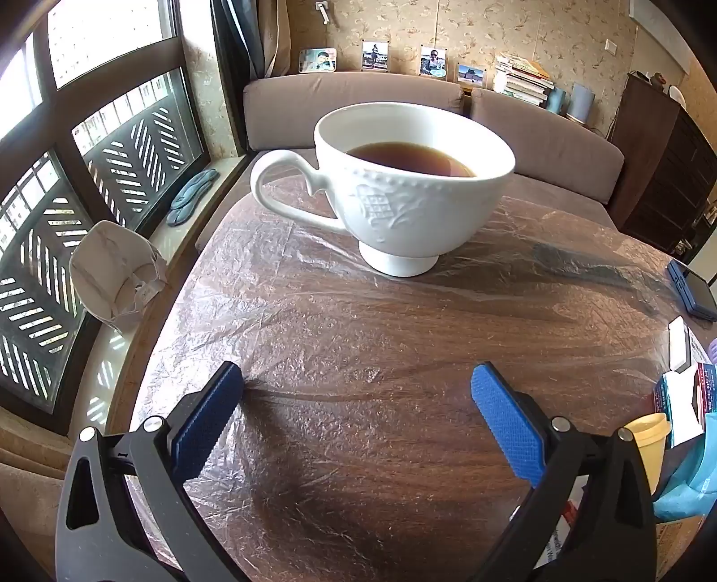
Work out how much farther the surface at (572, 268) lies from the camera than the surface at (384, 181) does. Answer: 7.0 centimetres
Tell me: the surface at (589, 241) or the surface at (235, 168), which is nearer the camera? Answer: the surface at (589, 241)
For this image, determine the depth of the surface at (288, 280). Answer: 13.9 centimetres
